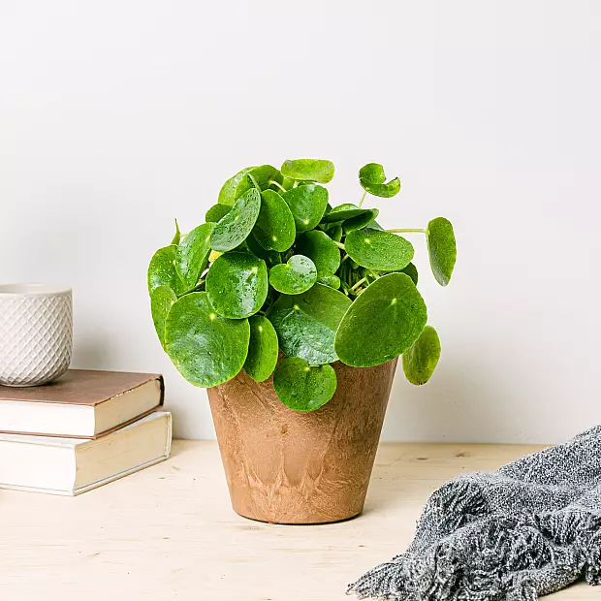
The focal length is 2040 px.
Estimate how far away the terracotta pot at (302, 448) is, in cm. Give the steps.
Edge pixels: (206, 390), (391, 390)
Actual size ≈ 14.5 cm
Size in the image = 391 − 206 = 185 px
Depth = focal length × actual size ÷ size in the image = 2040 × 14.5 ÷ 185 = 159.9 cm
